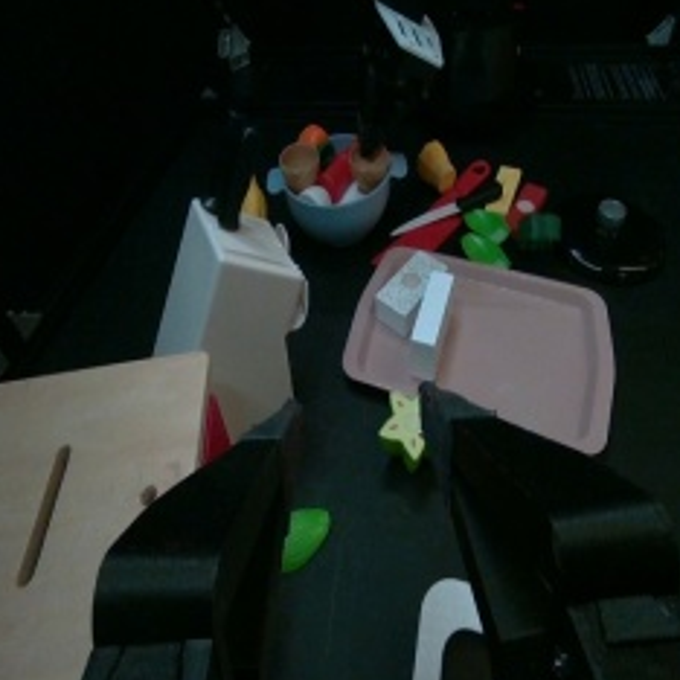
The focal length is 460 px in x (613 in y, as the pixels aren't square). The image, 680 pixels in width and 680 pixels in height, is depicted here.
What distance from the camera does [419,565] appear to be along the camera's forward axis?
0.957 ft

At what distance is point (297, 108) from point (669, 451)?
0.56 metres

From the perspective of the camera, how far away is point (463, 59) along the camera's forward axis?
530 millimetres

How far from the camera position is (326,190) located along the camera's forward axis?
0.48 meters

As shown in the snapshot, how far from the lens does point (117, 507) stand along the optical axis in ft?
0.68

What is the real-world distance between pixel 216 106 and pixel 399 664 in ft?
2.10

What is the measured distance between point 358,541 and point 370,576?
0.78 inches

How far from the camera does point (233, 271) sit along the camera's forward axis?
263 millimetres

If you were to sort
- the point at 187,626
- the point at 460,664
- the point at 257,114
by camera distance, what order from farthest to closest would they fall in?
the point at 257,114, the point at 460,664, the point at 187,626

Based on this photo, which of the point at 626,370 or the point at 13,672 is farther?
the point at 626,370

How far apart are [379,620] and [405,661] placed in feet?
0.08

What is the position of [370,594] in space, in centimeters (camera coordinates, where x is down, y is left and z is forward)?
(12.0, -1.9, 28.5)

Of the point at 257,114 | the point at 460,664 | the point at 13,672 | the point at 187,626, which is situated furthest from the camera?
the point at 257,114

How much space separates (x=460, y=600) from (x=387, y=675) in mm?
53

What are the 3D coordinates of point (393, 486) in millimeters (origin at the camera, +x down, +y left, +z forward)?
(78, -38, 324)

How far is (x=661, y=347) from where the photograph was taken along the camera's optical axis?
36.6 centimetres

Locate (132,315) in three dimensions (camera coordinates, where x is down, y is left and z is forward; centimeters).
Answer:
(-1.9, 21.0, 46.5)

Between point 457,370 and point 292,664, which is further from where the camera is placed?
point 457,370

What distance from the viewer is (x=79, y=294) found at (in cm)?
48.5

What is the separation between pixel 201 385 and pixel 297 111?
0.50 m

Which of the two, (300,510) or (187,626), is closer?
(187,626)

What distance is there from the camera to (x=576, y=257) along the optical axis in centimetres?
42.0

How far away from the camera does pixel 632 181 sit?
49.0 centimetres
